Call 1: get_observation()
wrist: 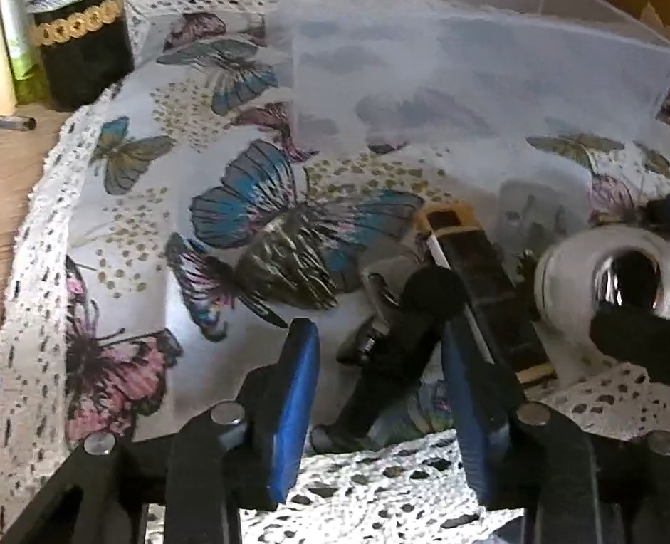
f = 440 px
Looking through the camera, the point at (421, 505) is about 10.3 centimetres away.
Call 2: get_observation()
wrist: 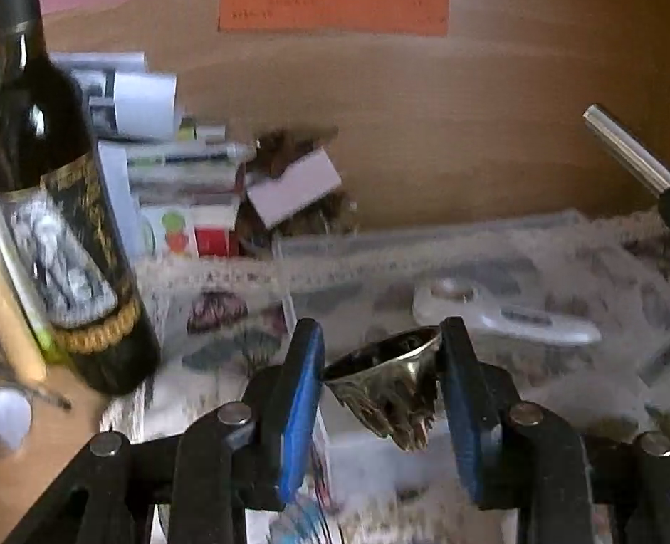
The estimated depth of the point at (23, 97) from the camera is 16.3 centimetres.
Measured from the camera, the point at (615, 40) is 37.0 centimetres away.
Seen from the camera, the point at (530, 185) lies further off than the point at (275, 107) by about 10.0 centimetres.
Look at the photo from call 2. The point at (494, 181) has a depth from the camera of 45.4 centimetres.
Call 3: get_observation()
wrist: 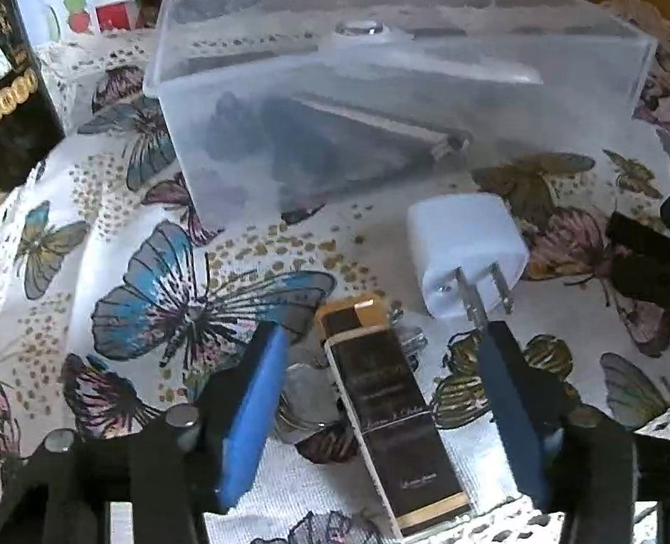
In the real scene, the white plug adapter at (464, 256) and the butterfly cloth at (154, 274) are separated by 12.0 centimetres, point to point.
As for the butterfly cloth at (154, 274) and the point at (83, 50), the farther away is the point at (83, 50).
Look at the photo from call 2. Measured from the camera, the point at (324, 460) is 23.5 centimetres away.
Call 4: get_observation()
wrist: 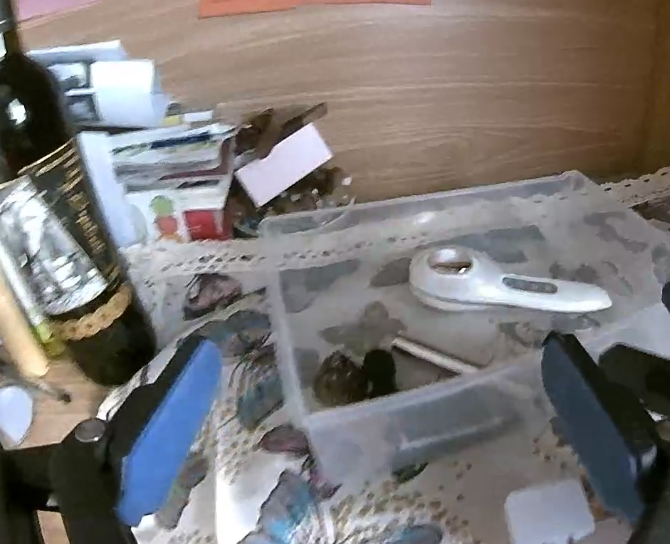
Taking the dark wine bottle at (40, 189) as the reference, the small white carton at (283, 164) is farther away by 14.1 centimetres.
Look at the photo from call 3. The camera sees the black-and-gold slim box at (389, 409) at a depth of 12.0 centimetres.
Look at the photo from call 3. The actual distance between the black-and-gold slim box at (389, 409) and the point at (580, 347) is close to 7.7 centimetres.
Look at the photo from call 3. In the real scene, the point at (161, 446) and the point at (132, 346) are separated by 8.8 centimetres, point to point.
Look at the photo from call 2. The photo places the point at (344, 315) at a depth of 33.7 centimetres.
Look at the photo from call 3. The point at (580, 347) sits 14.1 centimetres from the camera.
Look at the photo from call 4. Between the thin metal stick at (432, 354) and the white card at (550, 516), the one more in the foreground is the white card.
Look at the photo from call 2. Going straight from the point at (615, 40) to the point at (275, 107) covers 38.8 centimetres.
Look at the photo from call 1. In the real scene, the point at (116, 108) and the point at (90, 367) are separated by 16.3 centimetres, point to point.
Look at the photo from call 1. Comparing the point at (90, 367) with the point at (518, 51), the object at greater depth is the point at (518, 51).
